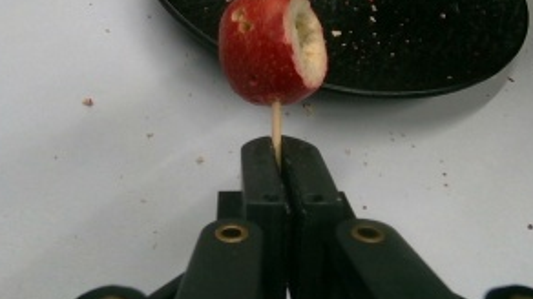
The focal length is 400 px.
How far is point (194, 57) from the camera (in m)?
0.195
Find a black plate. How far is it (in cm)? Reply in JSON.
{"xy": [413, 11], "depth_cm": 21.7}
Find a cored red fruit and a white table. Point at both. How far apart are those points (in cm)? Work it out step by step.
Cored red fruit: at (272, 42), depth ≈ 8.1 cm
White table: at (13, 112), depth ≈ 16.6 cm
Gap in the image plane ≈ 10.2 cm
Depth gap = 16.6 - 8.1 = 8.5 cm
Total distance = √(gap in the image plane² + depth gap²) = √(10.2² + 8.5²) = 13.3 cm
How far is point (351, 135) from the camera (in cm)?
17.6
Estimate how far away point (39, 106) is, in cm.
16.9
